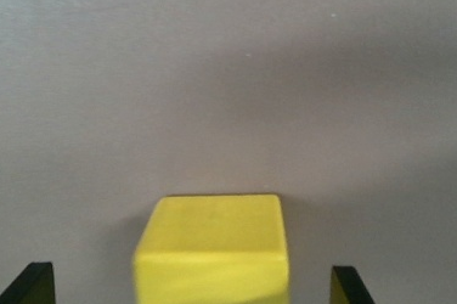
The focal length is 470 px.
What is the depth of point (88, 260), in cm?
20.3
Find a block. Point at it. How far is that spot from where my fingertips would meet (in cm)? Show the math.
Where the fingertips would meet: at (196, 277), depth: about 16.4 cm
Block: at (214, 300), depth: about 14.8 cm
Forward = object depth - fingertip depth = 14.8 - 16.4 = -1.6 cm
Right of the fingertips: about 0.7 cm
Down from the fingertips: about 0.2 cm
Straight-line distance = sqrt(forward^2 + right^2 + down^2) = sqrt((-1.6)^2 + 0.7^2 + 0.2^2) = 1.8 cm
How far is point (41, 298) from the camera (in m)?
0.141
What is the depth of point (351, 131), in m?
0.185
